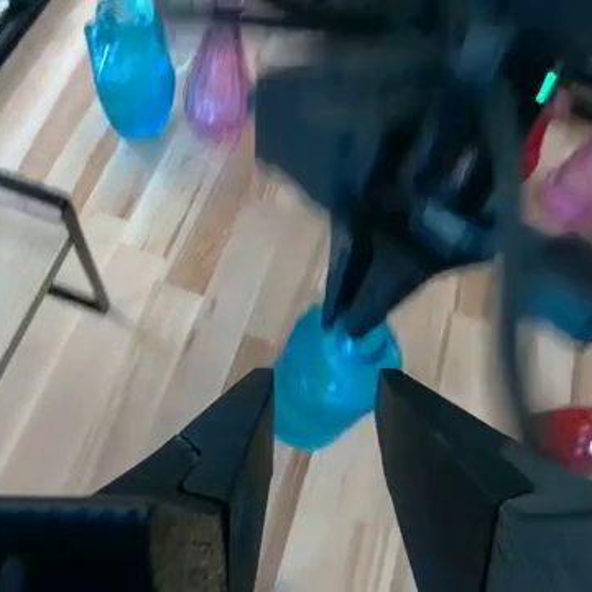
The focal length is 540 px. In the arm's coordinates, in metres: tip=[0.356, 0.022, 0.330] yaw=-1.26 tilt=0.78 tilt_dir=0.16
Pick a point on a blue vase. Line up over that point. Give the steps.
Blue vase: pixel (134, 71)
Spot straight below the gripper: (236, 502)
Offset right in the image ~ -0.103 m
Offset up in the image ~ 0.329 m
Image right, in the arm's axes = (cos(yaw), sin(yaw)) = (cos(-1.26), sin(-1.26)) = (0.306, -0.952)
Image up, in the arm's axes = (-sin(yaw), cos(yaw)) = (0.952, 0.306)
Move = offset right * image right + offset up * image up = -0.103 * (0.306, -0.952) + 0.329 * (0.952, 0.306) = (0.282, 0.199) m
Goal = tip + move = (0.356, 0.022) + (0.282, 0.199) = (0.638, 0.221) m
Length of the move = sqrt(0.282**2 + 0.199**2) = 0.345 m
Lined up to begin with (within 0.02 m)? 0.345 >= 0.02, so no
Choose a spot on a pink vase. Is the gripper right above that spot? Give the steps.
Pink vase: pixel (217, 83)
Spot straight below the gripper: (236, 502)
Offset right in the image ~ -0.034 m
Offset up in the image ~ 0.356 m
Image right, in the arm's axes = (cos(yaw), sin(yaw)) = (cos(-1.26), sin(-1.26)) = (0.306, -0.952)
Image up, in the arm's axes = (-sin(yaw), cos(yaw)) = (0.952, 0.306)
Move = offset right * image right + offset up * image up = -0.034 * (0.306, -0.952) + 0.356 * (0.952, 0.306) = (0.329, 0.141) m
Goal = tip + move = (0.356, 0.022) + (0.329, 0.141) = (0.685, 0.163) m
Length of the move = sqrt(0.329**2 + 0.141**2) = 0.358 m
Lined up (within 0.02 m)? 0.358 >= 0.02, so no
